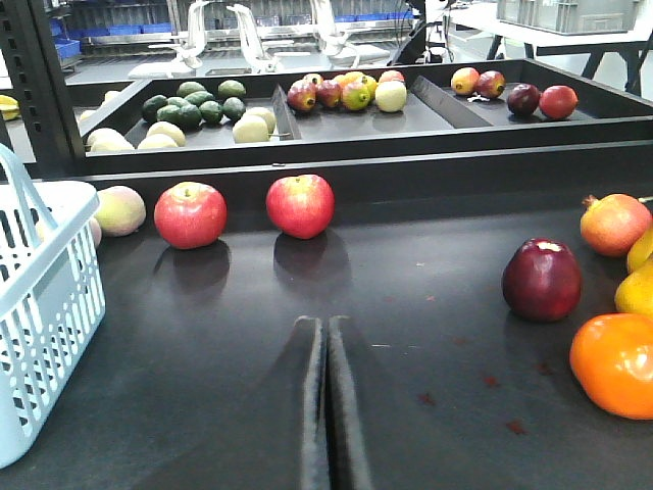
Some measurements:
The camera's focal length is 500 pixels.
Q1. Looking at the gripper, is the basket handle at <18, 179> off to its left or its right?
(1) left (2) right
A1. 1

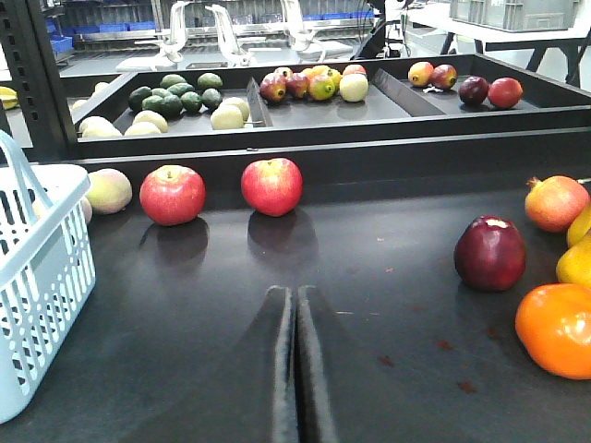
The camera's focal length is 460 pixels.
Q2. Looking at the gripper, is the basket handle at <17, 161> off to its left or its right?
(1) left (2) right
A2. 1

